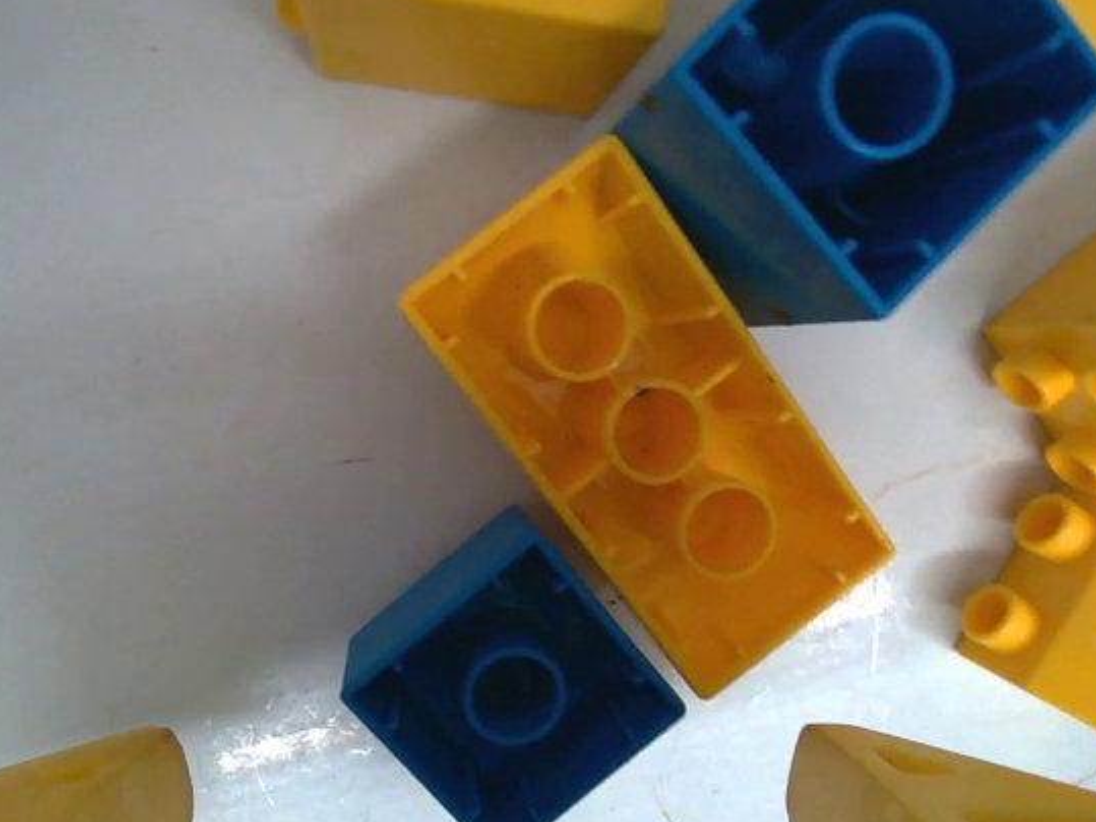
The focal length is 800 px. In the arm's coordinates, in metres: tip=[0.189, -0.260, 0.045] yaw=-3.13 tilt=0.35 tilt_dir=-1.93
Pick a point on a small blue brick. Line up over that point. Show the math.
Small blue brick: at (515, 682)
Going straight down, the gripper lands at: (478, 732)
Error right in the image ≈ 0.006 m
Error up in the image ≈ 0.005 m
Image right, in the arm's axes = (cos(yaw), sin(yaw)) = (cos(-3.13), sin(-3.13)) = (-1.000, -0.012)
Image up, in the arm's axes = (-sin(yaw), cos(yaw)) = (0.012, -1.000)
Move = error right · image right + error up · image up = 0.006 · (-1.000, -0.012) + 0.005 · (0.012, -1.000) = (-0.006, -0.005) m
Target = tip + move = (0.189, -0.260) + (-0.006, -0.005) = (0.183, -0.265) m
Distance to move = √((-0.006)² + (-0.005)²) = 0.008 m
Already lined up (within 0.02 m)? 0.008 < 0.02, so yes
